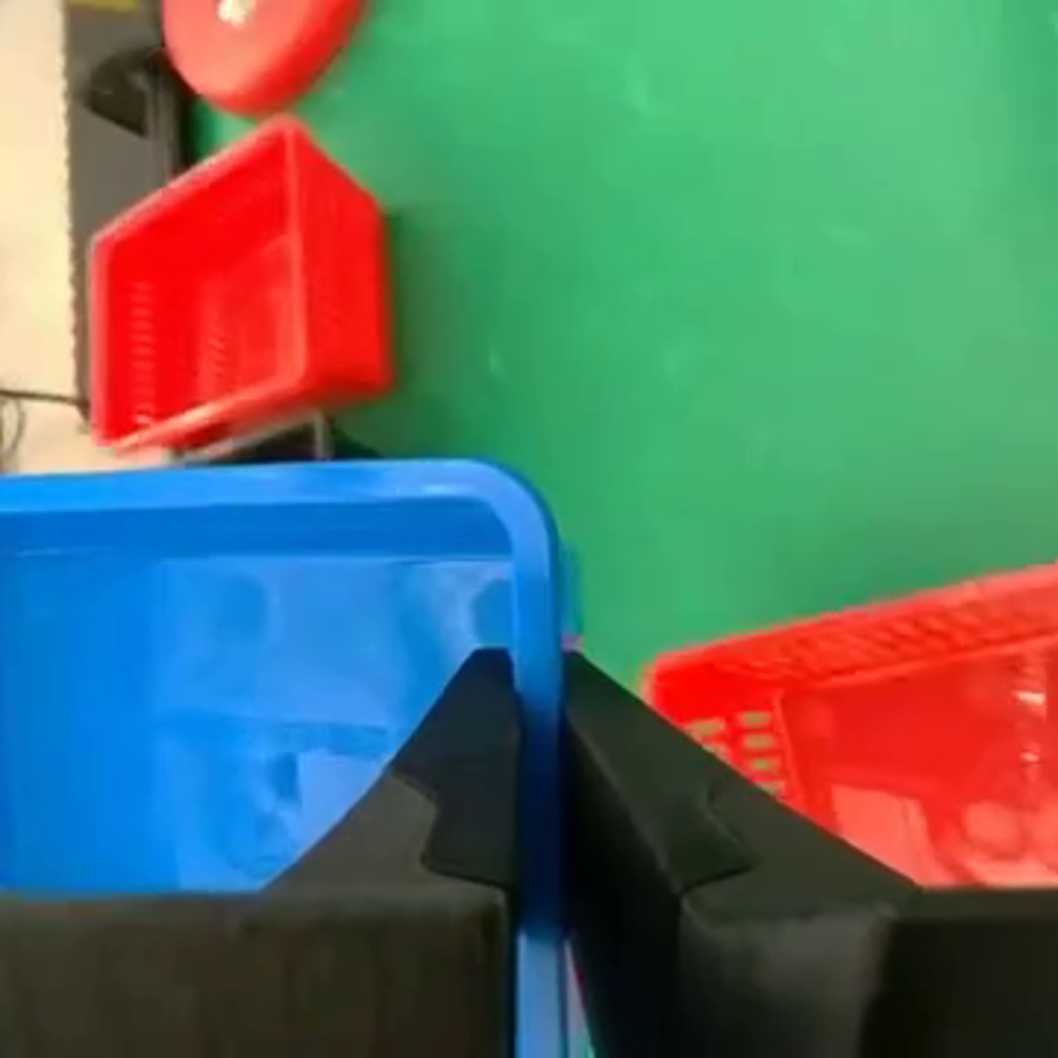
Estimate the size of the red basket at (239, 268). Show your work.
Real size ≈ 12.2 cm
Edges: (227, 151), (243, 427)
Size in pixels = √((243 − 227)² + (427 − 151)²) = 276 px
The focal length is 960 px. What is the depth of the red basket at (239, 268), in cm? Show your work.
Distance = focal length × real size / size in pixels = 960 × 12.2 / 276 = 42.4 cm
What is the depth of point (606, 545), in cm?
34.4
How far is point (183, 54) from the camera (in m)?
0.50
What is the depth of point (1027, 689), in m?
0.25
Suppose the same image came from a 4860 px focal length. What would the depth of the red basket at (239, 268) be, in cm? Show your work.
Distance = focal length × real size / size in pixels = 4860 × 12.2 / 276 = 214.8 cm
